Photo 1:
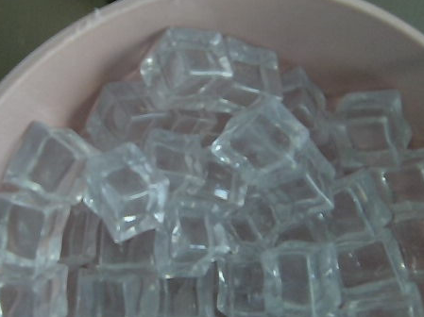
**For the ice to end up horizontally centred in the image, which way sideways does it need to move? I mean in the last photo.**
right

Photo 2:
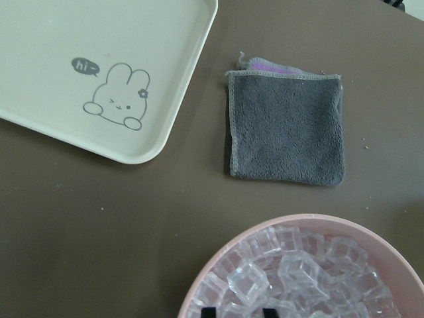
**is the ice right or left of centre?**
right

